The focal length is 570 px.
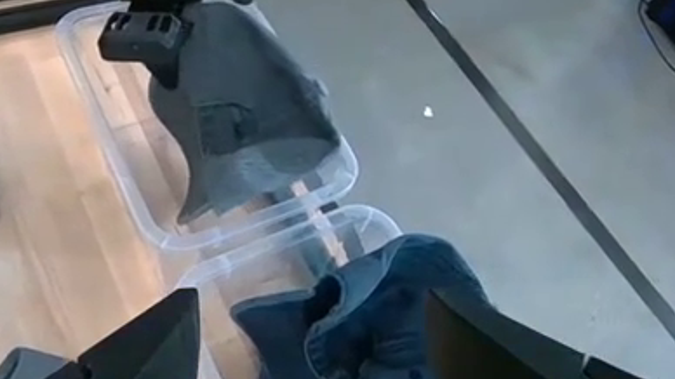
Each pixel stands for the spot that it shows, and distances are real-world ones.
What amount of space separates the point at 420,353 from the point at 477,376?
329mm

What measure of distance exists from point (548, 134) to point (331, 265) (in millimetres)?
1660

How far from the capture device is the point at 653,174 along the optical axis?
205.8 cm

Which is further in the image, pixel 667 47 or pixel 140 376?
pixel 667 47

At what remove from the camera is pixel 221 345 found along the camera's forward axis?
50.9 cm

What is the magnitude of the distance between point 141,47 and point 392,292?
25.3 cm

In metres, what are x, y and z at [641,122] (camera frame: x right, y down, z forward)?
(1.087, -0.240, 2.192)

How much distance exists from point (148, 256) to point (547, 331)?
134.5 cm

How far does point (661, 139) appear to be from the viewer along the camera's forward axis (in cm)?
217.2

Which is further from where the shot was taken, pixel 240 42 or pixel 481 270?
pixel 481 270

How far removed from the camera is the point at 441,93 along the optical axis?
2007mm

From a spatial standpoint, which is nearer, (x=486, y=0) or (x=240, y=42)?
(x=240, y=42)

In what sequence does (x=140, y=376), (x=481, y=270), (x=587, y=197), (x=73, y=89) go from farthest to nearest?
(x=587, y=197), (x=481, y=270), (x=73, y=89), (x=140, y=376)

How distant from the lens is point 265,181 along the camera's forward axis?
1.438ft

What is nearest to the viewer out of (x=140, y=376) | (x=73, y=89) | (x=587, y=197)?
(x=140, y=376)

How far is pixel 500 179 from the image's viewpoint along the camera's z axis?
1862mm

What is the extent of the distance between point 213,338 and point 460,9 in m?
2.055

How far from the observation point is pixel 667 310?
1758 mm

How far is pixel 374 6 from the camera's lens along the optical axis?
7.125 feet

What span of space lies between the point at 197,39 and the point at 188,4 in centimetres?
2.8

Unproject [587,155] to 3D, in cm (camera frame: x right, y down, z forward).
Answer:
(83.3, -11.2, 202.6)

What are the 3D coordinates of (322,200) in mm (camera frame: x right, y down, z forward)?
(-13, 9, 445)

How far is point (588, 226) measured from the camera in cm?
185.3
